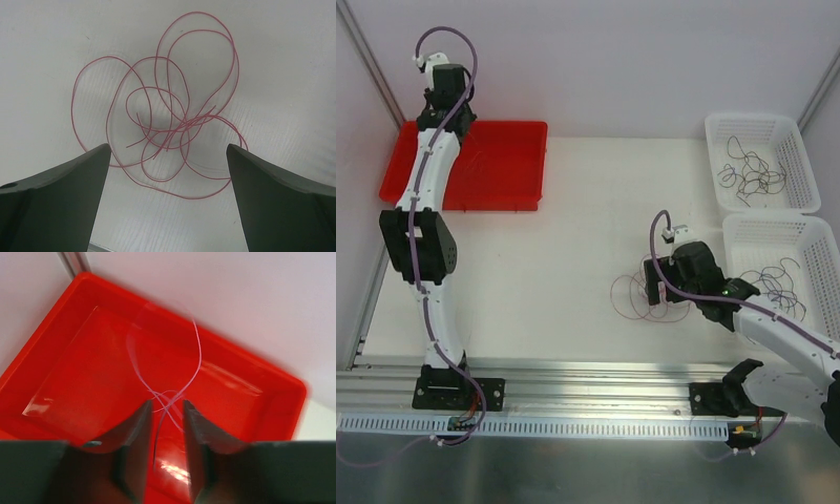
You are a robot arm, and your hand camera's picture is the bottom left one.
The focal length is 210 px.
Q1. Of pixel (196, 286) and pixel (311, 403), which lies nearer to the camera? Reply in plain English.
A1. Pixel (196, 286).

Q2. Of pixel (244, 297) and the red tray at (63, 373), which lies nearer to the camera? Reply in plain English.
A2. Pixel (244, 297).

Q3. Of pixel (39, 435) and pixel (224, 400), which lies nearer to the camera? Reply in plain English.
A3. Pixel (39, 435).

Q4. how far away is pixel (182, 383) from the camera in this shot
Reply in plain English.
A4. Roughly 15.2 inches.

